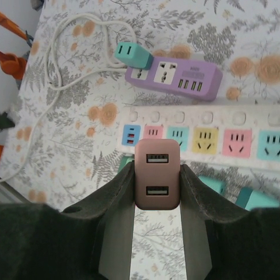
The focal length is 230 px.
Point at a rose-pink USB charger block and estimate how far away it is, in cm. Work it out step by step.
Location: (157, 187)
Edge pixels: (157, 139), (157, 209)
Span in the image = 209 − 139 = 70 px
Physical span ≈ 4.0 cm
Depth = focal length × physical span ÷ span in the image = 230 × 4.0 ÷ 70 = 13.1 cm
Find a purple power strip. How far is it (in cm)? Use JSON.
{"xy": [203, 70], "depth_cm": 31.8}
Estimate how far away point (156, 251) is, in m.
0.35
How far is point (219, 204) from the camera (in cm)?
8.1
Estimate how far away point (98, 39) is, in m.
0.49
